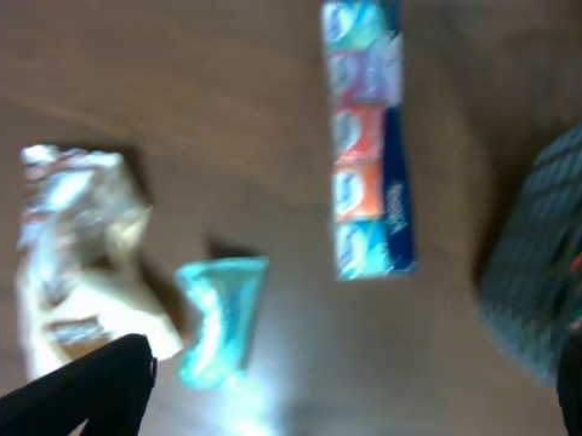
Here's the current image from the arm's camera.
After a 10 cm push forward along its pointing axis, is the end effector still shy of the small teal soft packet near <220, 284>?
Yes
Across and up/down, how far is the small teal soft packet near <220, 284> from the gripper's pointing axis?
Left by 10.9 cm, down by 14.1 cm
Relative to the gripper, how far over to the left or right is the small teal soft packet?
Left by 10.9 cm
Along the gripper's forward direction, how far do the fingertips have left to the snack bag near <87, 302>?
20.5 cm
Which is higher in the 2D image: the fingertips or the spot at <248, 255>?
The spot at <248, 255>
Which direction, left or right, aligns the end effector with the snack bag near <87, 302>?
Left
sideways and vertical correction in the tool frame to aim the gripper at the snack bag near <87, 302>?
Left by 22.1 cm, down by 14.6 cm
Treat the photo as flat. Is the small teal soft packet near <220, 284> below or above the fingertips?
Above
